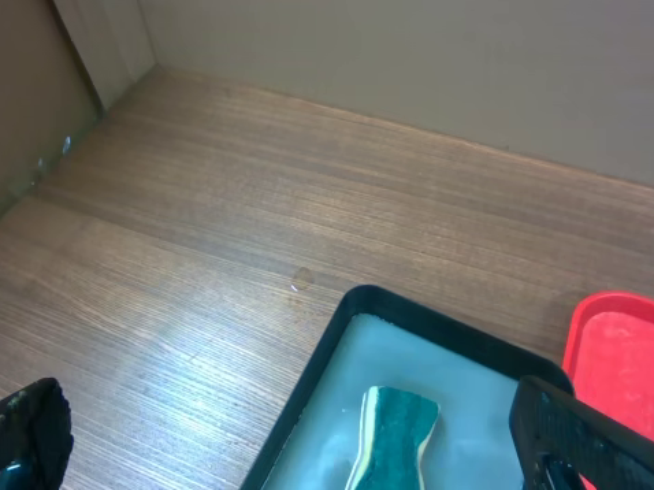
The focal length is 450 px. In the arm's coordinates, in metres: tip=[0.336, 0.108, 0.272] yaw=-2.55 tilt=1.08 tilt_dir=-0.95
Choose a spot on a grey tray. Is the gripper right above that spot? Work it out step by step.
Grey tray: pixel (297, 449)
Where the gripper would land: below the image
Offset right in the image ≈ -0.012 m
Offset up in the image ≈ 0.045 m
Image right, in the arm's axes = (cos(yaw), sin(yaw)) = (cos(-2.55), sin(-2.55)) = (-0.830, -0.558)
Image up, in the arm's axes = (-sin(yaw), cos(yaw)) = (0.558, -0.830)
Move = offset right · image right + offset up · image up = -0.012 · (-0.830, -0.558) + 0.045 · (0.558, -0.830) = (0.035, -0.031) m
Goal = tip + move = (0.336, 0.108) + (0.035, -0.031) = (0.371, 0.077) m
Distance to move = √(0.035² + (-0.031)²) = 0.047 m
Lined up (within 0.02 m)? 0.047 ≥ 0.02, so no
